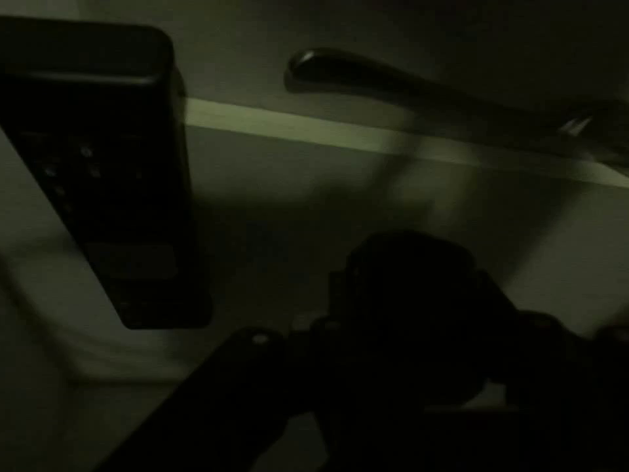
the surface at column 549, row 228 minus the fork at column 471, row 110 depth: 71 mm
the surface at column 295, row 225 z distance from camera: 232 mm
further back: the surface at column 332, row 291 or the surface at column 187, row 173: the surface at column 187, row 173
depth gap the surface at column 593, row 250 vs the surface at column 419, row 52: 117 mm
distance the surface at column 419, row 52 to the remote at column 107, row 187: 116 mm
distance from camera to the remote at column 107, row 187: 164 mm
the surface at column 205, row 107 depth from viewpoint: 175 mm
